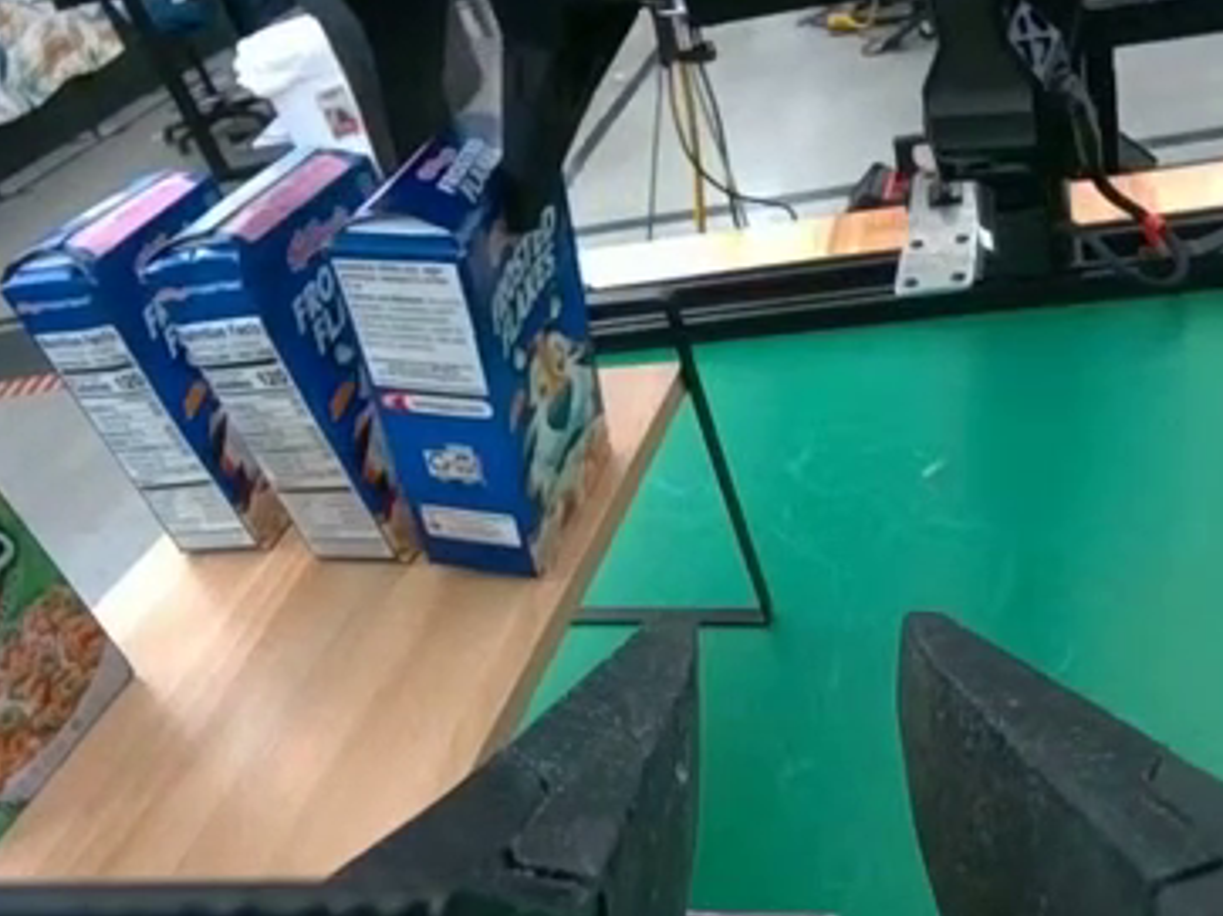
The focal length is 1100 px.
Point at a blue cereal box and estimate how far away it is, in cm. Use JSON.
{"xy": [96, 322], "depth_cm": 35.4}
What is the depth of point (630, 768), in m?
0.072
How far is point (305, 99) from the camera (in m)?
3.608
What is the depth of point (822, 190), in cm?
292.5
